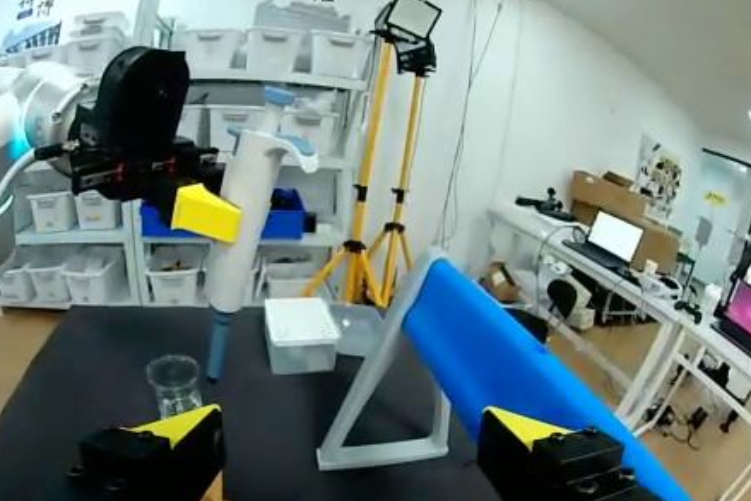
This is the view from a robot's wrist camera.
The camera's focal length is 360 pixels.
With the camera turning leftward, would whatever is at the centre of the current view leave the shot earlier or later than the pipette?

earlier

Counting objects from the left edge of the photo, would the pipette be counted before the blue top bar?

yes

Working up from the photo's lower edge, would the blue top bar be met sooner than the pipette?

yes

